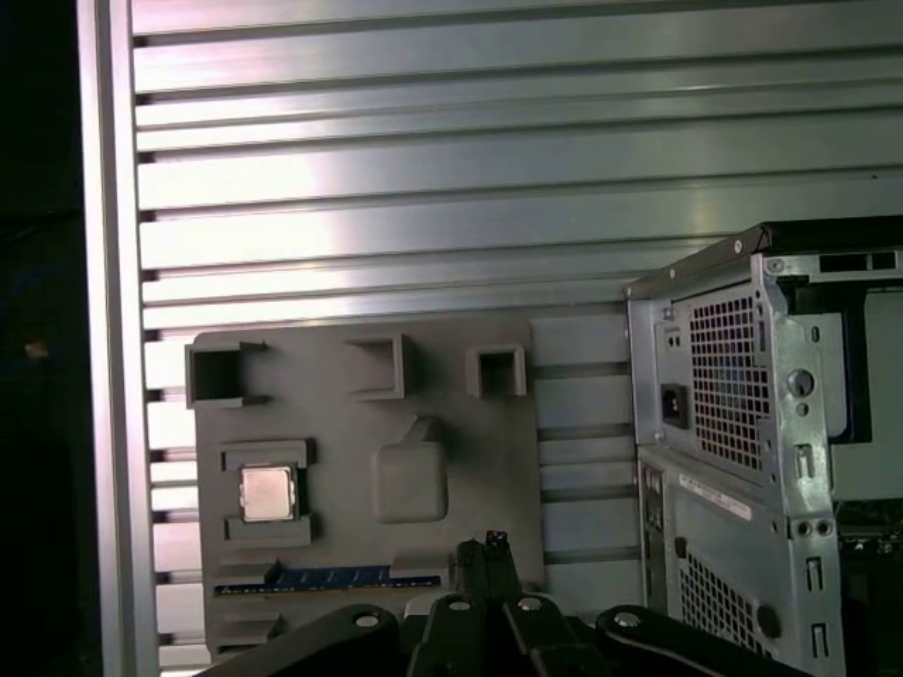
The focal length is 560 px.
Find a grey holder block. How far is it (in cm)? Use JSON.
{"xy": [409, 476], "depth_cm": 21.7}
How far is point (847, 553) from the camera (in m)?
0.337
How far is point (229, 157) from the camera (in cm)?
37.3
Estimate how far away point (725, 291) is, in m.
0.254
